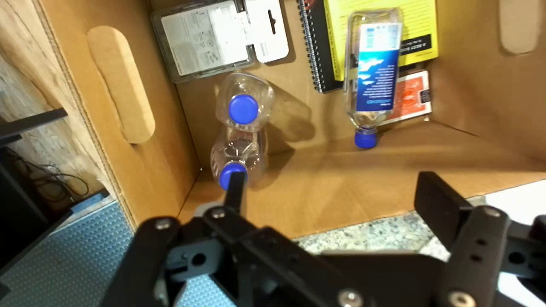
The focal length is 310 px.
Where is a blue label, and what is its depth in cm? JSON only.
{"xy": [380, 34], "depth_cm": 36.7}
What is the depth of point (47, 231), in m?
1.228
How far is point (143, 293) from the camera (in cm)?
7.9
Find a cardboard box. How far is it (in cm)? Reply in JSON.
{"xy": [336, 186], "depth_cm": 35.6}
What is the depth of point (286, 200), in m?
0.350
